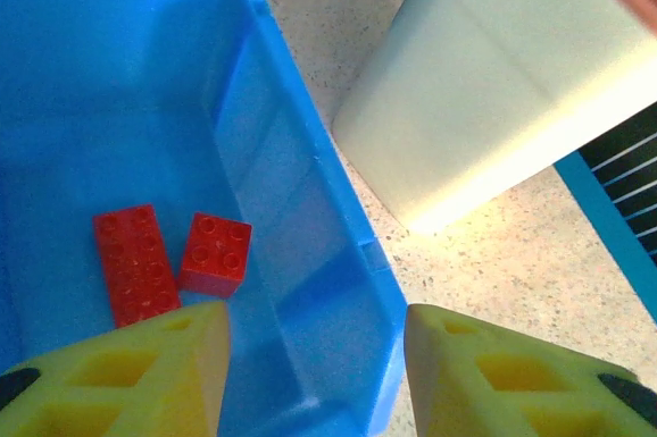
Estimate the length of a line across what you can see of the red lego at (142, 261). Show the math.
Actual size ≈ 3.1 cm
Edges: (104, 272), (166, 255)
Size in pixels = √((166 - 104)² + (272 - 255)²) = 64 px
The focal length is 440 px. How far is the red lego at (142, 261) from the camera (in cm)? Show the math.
Distance from the camera = focal length × actual size / size in pixels = 440 × 3.1 / 64 = 21.3 cm
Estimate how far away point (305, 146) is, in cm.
19.8
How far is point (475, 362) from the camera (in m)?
0.066
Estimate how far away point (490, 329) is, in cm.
7.6
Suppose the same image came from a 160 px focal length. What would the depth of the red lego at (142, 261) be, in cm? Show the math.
Distance from the camera = focal length × actual size / size in pixels = 160 × 3.1 / 64 = 7.8 cm
